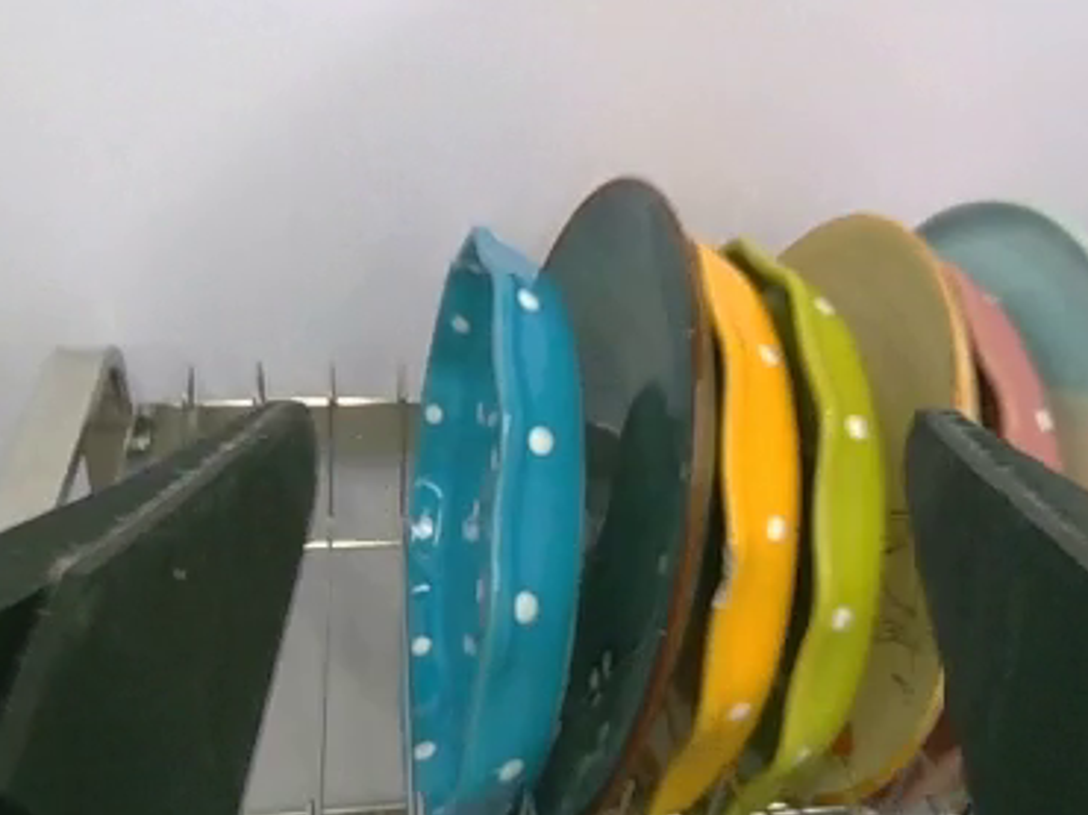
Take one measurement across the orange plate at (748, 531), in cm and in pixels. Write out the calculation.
True size ≈ 14.5 cm
Opposite edges: (714, 786), (758, 291)
Size in the image = √((758 - 714)² + (786 - 291)²) = 497 px
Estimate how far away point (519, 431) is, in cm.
29.8
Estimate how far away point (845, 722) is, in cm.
32.9
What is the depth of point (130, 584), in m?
0.098
